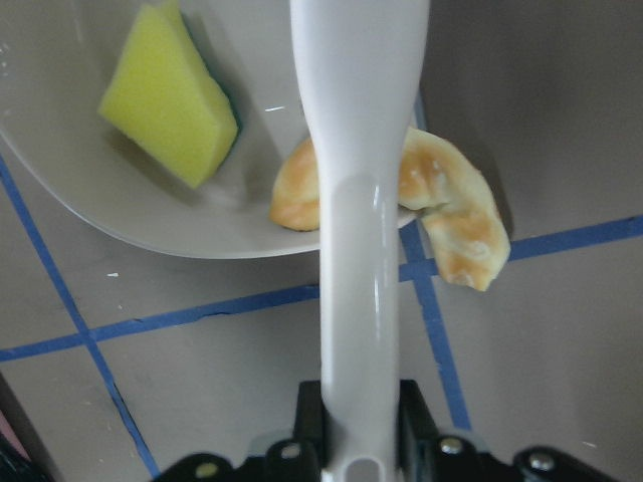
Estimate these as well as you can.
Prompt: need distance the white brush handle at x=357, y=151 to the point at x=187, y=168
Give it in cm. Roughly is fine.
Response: 14 centimeters.

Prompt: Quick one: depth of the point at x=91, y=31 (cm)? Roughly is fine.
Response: 25 centimeters.

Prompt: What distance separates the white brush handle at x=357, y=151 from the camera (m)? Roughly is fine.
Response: 0.12 meters.

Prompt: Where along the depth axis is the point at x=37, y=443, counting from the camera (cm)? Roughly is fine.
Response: 39 centimeters.

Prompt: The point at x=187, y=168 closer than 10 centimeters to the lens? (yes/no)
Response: No.

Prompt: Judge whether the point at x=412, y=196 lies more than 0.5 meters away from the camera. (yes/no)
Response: No.

